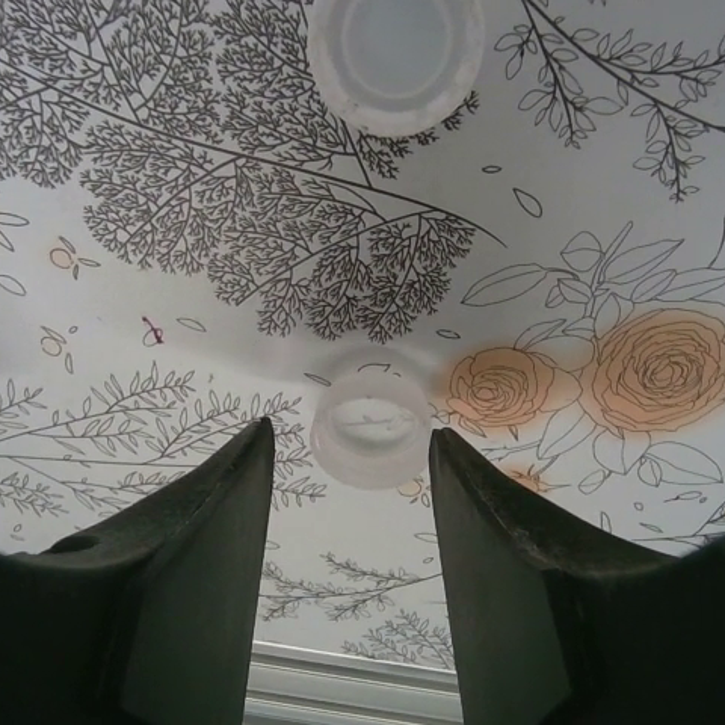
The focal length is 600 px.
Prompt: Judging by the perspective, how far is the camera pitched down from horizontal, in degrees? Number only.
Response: 56

